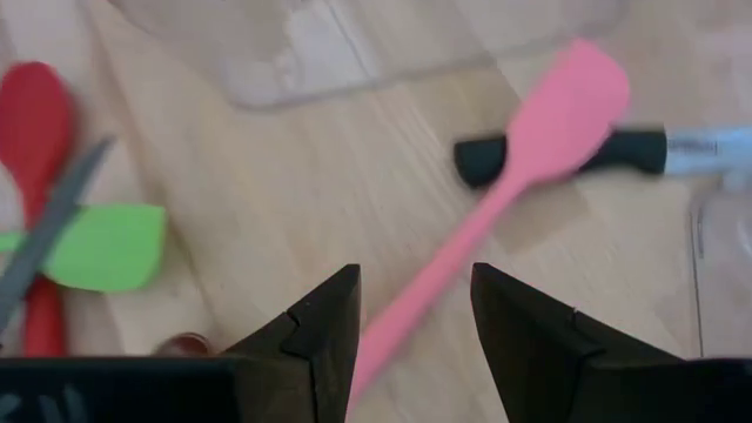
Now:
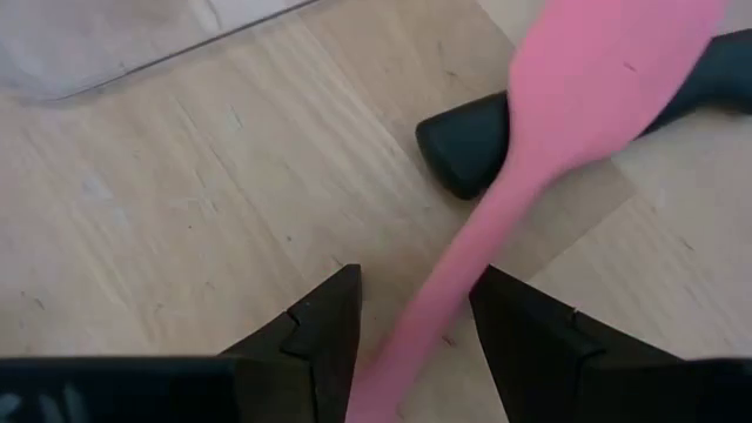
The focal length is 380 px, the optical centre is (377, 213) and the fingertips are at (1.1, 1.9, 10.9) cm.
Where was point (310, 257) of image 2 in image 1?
[393, 221]
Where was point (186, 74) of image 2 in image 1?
[334, 105]
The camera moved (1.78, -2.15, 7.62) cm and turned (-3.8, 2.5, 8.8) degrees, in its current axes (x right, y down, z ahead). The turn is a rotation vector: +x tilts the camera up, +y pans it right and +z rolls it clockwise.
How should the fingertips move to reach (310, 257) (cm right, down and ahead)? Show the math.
In image 1: (393, 221)
Lens distortion: small
Without the rotation = (393, 221) rotated by (3.8, -2.5, -8.8) degrees = (376, 195)
Parallax in x = 376 - 310 = 66 px
Pixels from centre = 376 - 377 = -1 px
Depth = (focal length * move right - pixels from centre * move ahead) / parallax = (380 * 1.78 - (-1) * 7.62) / 66 = (676.4 - (-7.62)) / 66 = 684.02 / 66 = 10.4 cm
Right of the camera = (x - centre x) * depth / focal length = (310 - 377) * 10.4 / 380 = -1.8 cm
Down from the camera = (y - centre y) * depth / focal length = (257 - 213) * 10.4 / 380 = 1.2 cm
Offset = (right, down, depth) - fingertips = (-1.8, 1.2, 10.4) - (1.1, 1.9, 10.9) = (-2.9, -0.7, -0.5) cm
Between the fingers? maybe
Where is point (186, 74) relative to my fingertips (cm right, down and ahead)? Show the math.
In image 1: (334, 105)
Lens distortion: small
Without the rotation = (334, 105) rotated by (3.8, -2.5, -8.8) degrees = (298, 86)
Parallax in x = 298 - 186 = 112 px
Pixels from centre = 298 - 377 = -79 px
Depth = (focal length * move right - pixels from centre * move ahead) / parallax = (380 * 1.78 - (-79) * 7.62) / 112 = (676.4 - (-601.98)) / 112 = 1278.38 / 112 = 11.4 cm
Right of the camera = (x - centre x) * depth / focal length = (186 - 377) * 11.4 / 380 = -5.7 cm
Down from the camera = (y - centre y) * depth / focal length = (74 - 213) * 11.4 / 380 = -4.2 cm
Offset = (right, down, depth) - fingertips = (-5.7, -4.2, 11.4) - (1.1, 1.9, 10.9) = (-6.8, -6.1, 0.5) cm
Between the fingers? no
